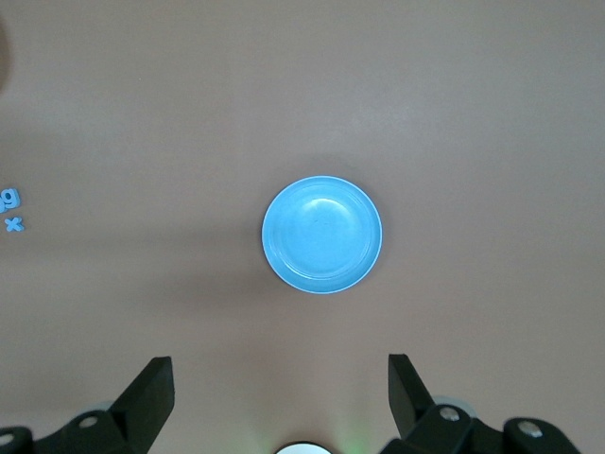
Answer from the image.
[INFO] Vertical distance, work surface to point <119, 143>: 0 cm
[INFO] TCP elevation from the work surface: 46 cm
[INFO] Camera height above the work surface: 61 cm
